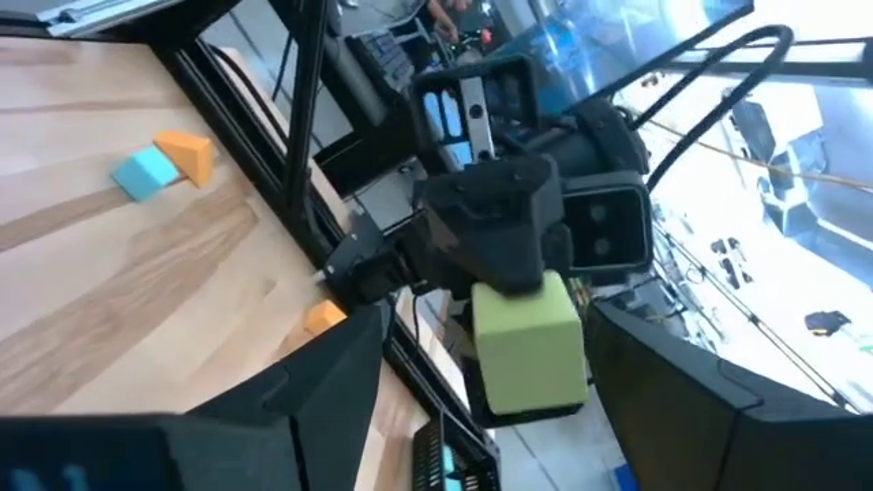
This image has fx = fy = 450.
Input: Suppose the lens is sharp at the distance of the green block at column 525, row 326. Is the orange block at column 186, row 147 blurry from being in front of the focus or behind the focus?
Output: behind the focus
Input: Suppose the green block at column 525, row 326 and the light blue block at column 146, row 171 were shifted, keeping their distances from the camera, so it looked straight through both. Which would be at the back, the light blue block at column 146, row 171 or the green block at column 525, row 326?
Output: the light blue block
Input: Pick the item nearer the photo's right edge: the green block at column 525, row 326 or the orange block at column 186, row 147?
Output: the green block
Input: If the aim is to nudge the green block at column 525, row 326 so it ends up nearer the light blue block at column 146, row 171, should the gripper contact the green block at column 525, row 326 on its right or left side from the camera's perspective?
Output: right
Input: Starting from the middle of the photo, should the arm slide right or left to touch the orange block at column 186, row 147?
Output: left
